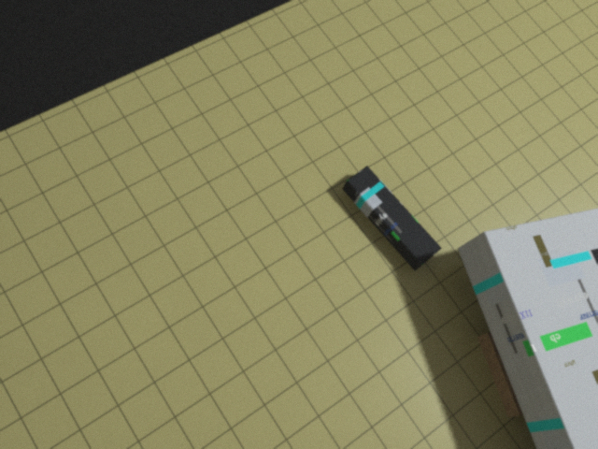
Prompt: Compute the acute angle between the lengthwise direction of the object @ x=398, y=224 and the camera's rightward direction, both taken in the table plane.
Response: 50 deg

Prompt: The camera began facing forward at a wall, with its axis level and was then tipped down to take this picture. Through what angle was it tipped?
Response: 68 deg

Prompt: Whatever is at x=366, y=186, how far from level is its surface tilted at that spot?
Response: 0 deg

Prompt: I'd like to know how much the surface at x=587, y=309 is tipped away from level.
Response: 10 deg

